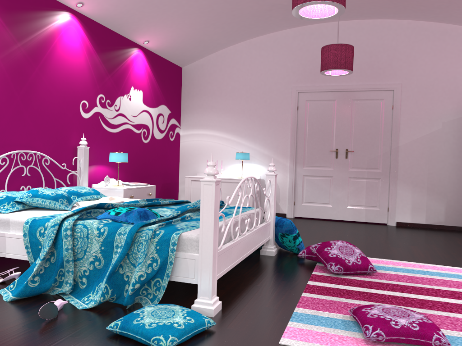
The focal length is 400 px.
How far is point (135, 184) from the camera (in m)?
5.129
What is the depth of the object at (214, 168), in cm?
658.6
